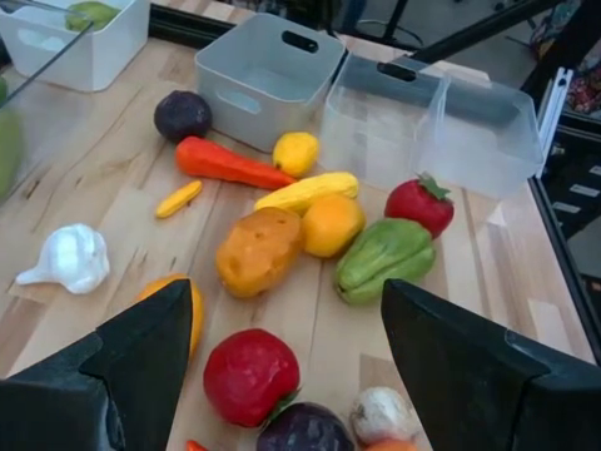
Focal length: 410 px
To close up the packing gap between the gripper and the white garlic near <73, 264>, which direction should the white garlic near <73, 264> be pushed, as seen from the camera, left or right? Right
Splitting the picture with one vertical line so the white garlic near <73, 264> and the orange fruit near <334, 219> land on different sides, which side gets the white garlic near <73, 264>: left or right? Left
